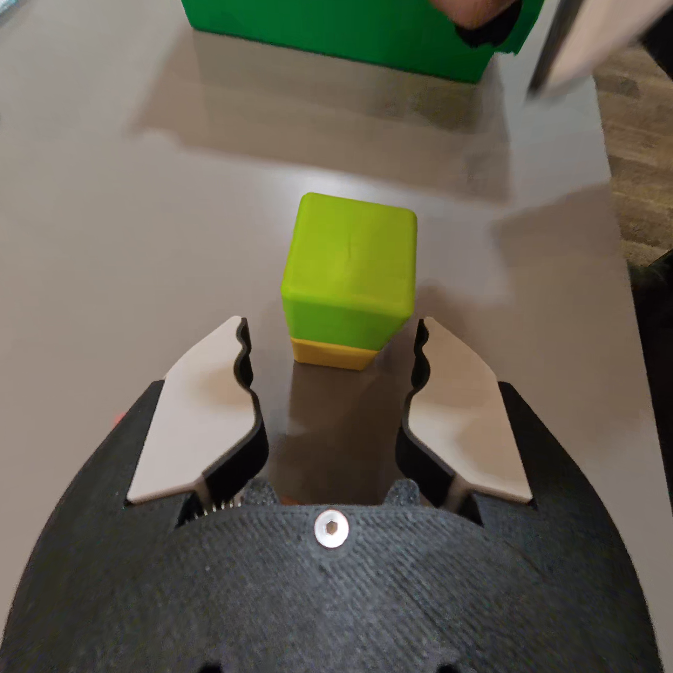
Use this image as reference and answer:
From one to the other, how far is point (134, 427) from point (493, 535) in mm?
85

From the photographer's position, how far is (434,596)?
42 mm

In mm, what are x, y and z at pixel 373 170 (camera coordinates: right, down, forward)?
(28, -127, 217)

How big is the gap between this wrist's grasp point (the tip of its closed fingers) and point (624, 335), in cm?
19.8

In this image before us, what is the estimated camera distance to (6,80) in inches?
8.30

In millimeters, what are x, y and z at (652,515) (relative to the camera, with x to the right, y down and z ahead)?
(170, 96, 152)

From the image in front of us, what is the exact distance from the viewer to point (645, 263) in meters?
1.157

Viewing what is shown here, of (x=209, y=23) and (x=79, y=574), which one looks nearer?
(x=79, y=574)

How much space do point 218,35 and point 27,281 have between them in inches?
10.44

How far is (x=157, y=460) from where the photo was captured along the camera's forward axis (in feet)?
0.213

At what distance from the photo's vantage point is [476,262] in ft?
0.647

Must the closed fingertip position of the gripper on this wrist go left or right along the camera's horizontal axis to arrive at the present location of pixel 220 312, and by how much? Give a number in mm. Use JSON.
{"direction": "left", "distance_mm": 67}

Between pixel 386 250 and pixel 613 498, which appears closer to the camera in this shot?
pixel 386 250

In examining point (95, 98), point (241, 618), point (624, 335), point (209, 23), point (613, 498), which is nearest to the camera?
point (241, 618)

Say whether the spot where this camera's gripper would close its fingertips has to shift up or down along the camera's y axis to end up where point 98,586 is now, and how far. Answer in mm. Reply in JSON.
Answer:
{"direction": "down", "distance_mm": 51}

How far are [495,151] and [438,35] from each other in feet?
0.346

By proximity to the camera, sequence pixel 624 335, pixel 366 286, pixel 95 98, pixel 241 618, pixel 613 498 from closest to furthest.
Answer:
pixel 241 618
pixel 366 286
pixel 613 498
pixel 624 335
pixel 95 98

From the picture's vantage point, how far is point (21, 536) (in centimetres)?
12.4

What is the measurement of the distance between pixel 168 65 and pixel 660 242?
1.813 meters

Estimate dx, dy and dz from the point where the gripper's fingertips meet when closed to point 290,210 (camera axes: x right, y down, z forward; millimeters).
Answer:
(-30, -78, 53)

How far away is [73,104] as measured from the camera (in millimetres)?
209

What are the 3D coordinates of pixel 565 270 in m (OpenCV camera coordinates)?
(0.164, -0.048, 0.202)

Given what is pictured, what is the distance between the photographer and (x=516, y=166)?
233 millimetres

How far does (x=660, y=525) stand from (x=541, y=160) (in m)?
0.264

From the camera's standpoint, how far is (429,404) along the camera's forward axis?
79mm

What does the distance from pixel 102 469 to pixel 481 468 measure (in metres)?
0.085

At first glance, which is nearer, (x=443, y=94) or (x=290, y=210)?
(x=290, y=210)
